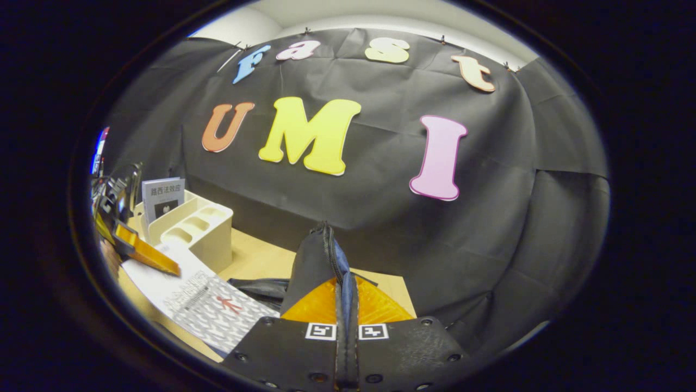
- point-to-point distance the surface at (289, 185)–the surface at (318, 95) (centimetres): 40.1
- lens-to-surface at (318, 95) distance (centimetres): 52.5
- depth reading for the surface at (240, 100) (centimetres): 59.3
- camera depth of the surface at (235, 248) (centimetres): 57.1
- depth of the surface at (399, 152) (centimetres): 49.2
